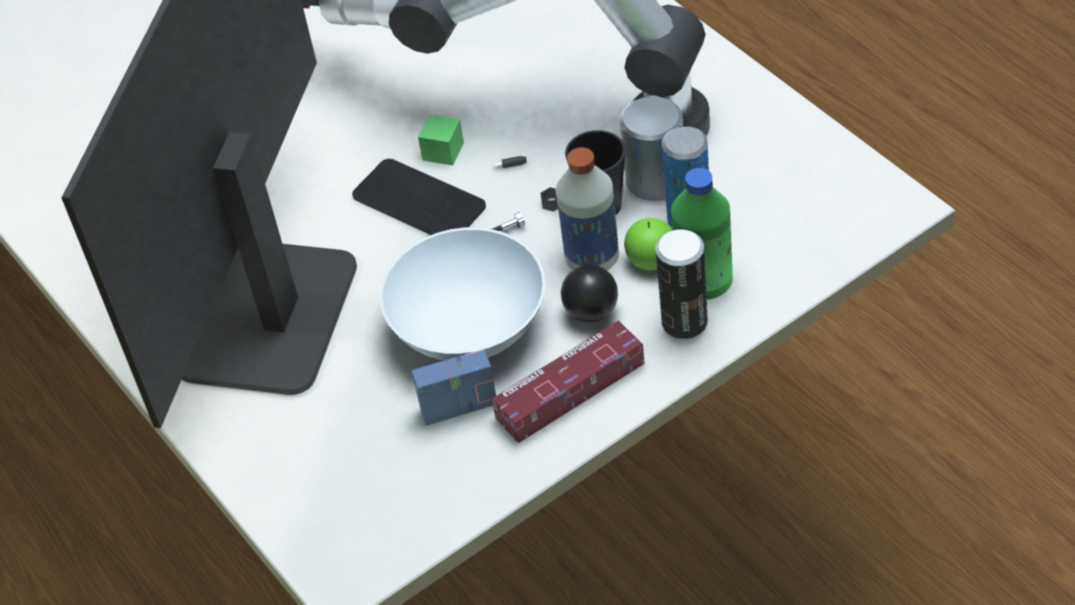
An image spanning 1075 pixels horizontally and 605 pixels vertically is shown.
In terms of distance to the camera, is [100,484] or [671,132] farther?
[100,484]

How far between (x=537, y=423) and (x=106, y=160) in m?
0.580

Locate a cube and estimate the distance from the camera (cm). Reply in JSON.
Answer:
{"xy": [441, 139], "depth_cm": 245.8}

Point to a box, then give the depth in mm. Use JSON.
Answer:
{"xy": [568, 381], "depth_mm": 2196}

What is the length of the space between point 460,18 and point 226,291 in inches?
16.95

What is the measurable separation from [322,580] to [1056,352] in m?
1.466

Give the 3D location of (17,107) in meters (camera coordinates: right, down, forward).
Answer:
(-0.690, -0.259, 2.639)

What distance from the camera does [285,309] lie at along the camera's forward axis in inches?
91.08

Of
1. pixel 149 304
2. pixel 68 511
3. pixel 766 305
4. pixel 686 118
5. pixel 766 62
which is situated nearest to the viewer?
pixel 149 304

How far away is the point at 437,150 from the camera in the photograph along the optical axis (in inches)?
97.37

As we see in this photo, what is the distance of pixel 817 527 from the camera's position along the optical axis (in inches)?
115.97

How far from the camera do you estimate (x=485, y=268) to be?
233.5cm

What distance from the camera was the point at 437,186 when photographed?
2452mm

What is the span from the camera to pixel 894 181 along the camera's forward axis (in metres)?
2.394

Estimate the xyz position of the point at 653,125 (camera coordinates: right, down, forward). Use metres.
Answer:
(0.137, -0.208, 2.340)

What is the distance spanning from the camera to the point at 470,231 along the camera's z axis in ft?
7.617

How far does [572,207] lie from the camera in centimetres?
226.1

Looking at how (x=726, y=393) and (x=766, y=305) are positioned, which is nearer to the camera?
(x=766, y=305)

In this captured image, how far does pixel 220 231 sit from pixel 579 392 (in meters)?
0.431
